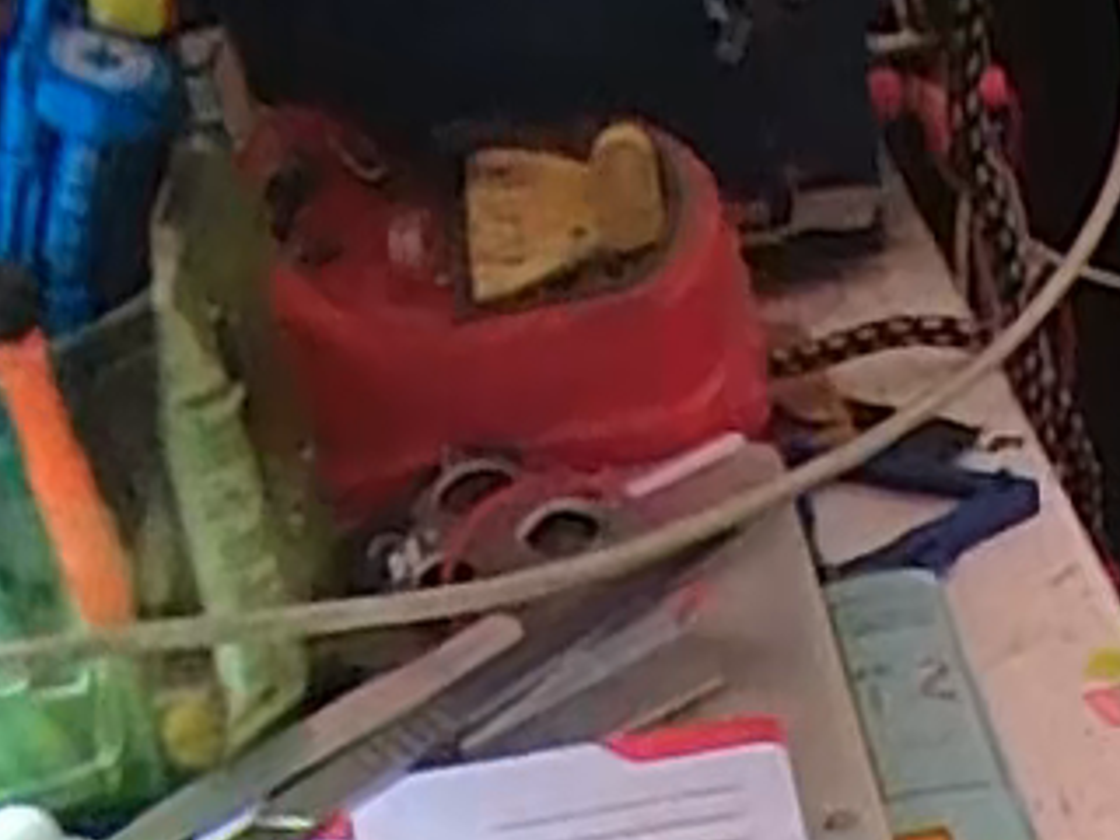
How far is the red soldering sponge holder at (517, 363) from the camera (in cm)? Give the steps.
Edges: (271, 307), (758, 307)
Real size: about 8.9 cm
Apparent size = 758 - 271 = 487 px
Focal length: about 2000 px
Distance = focal length * real size / apparent size = 2000 * 8.9 / 487 = 36.6 cm
